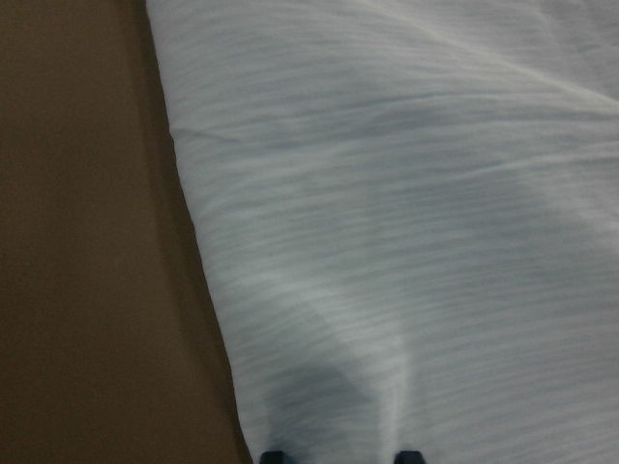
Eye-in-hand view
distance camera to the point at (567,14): 22.1 cm.
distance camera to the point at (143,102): 18.1 cm.
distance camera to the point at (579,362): 17.5 cm.
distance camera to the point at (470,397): 16.6 cm.
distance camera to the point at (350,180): 18.0 cm.
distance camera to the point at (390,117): 18.9 cm.
